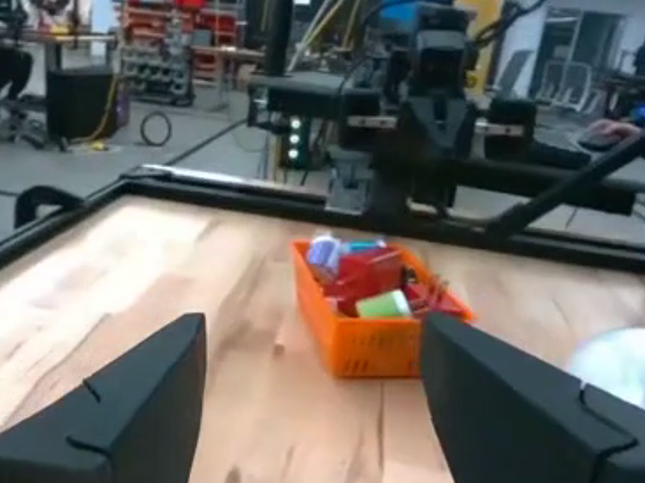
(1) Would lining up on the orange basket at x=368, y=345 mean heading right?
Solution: yes
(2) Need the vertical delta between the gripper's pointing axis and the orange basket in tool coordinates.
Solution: 16cm down
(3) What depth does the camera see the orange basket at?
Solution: 41cm
